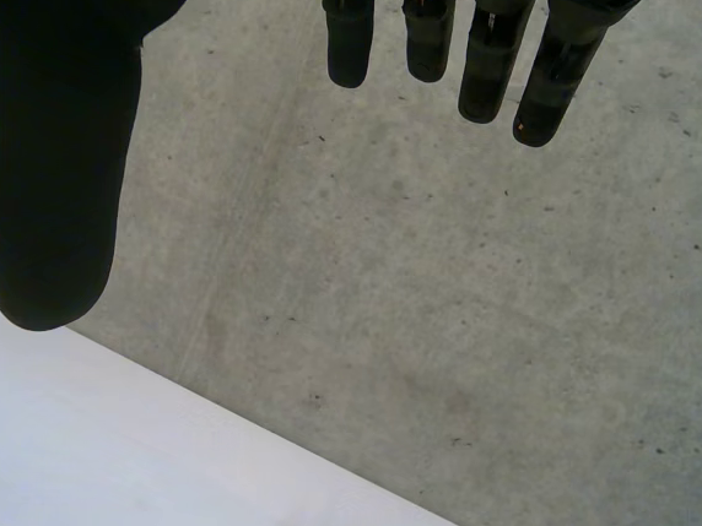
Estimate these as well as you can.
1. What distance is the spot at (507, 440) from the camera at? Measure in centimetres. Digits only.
66.2
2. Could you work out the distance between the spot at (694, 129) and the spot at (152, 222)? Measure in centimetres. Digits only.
74.6
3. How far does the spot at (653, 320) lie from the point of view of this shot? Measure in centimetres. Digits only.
62.8
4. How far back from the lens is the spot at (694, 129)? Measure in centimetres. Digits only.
61.0
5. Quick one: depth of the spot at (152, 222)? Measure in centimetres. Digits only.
72.6
